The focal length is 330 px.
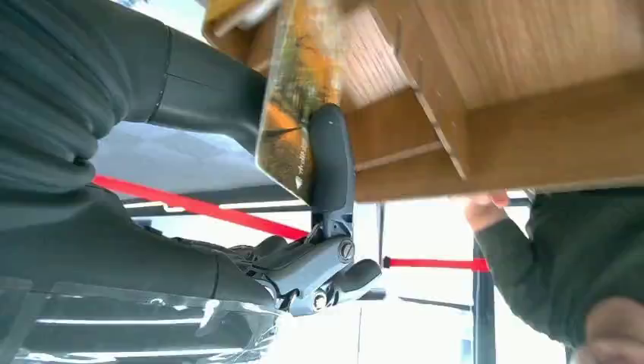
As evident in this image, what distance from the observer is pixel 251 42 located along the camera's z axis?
0.691 feet

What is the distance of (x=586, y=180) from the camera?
0.592 ft
